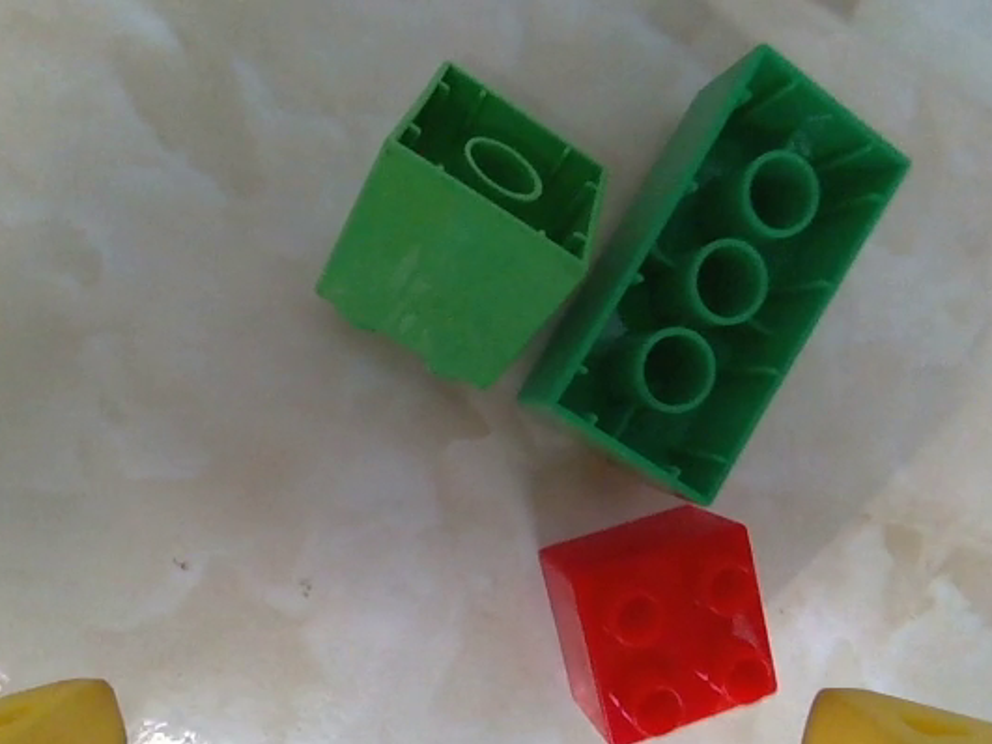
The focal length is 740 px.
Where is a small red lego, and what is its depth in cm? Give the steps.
Location: (660, 623)
Endpoints: (632, 522), (693, 722)
Span in pixels = √((693 − 632)² + (722 − 522)²) = 209 px
Actual span ≈ 3.5 cm
Distance from the camera = focal length × actual span / span in pixels = 740 × 3.5 / 209 = 12.4 cm
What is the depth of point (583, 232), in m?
0.11
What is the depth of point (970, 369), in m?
0.15
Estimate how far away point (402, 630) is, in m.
0.13
